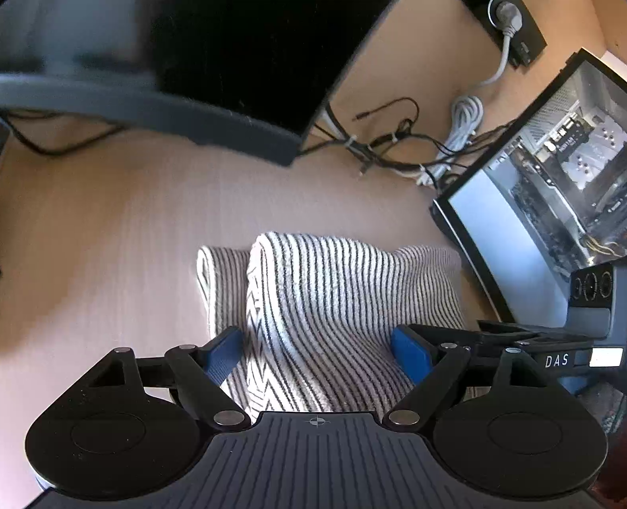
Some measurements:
Looking through the camera, the point at (411,465) is about 0.044 m away.
Looking through the camera, the point at (327,456) is about 0.048 m away.
Looking through the camera, the point at (141,480) is about 0.035 m away.
Looking through the camera, the point at (132,57) is about 0.073 m away.
Looking through the camera, the point at (483,368) is about 0.079 m away.
Looking through the camera, the point at (242,379) is about 0.126 m away.
